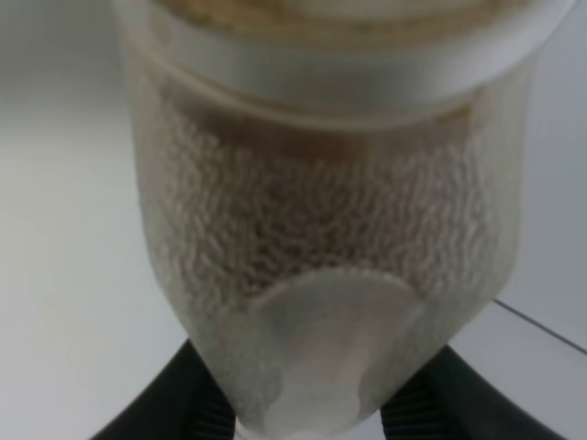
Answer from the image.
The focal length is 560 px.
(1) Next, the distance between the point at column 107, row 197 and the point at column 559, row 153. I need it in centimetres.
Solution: ~22.9 centimeters
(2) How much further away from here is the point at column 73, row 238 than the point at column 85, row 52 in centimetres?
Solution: ~3.2 centimeters
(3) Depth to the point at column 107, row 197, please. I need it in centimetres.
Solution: ~23.6 centimeters
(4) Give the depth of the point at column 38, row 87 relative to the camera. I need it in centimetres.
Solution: ~19.4 centimeters
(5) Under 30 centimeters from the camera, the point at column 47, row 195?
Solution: yep
